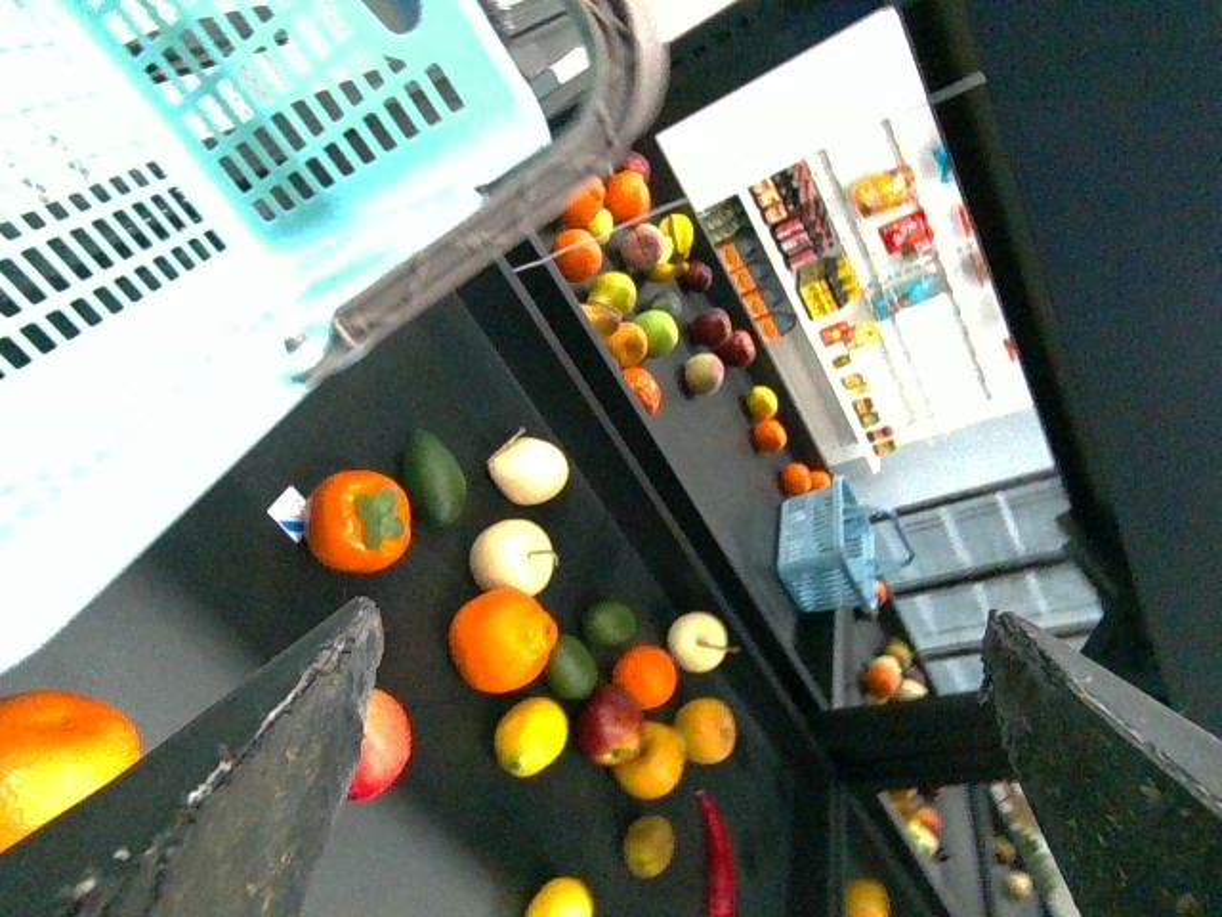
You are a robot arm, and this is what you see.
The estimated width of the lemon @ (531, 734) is 3.0 inches.
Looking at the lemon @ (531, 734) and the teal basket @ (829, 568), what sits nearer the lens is the lemon.
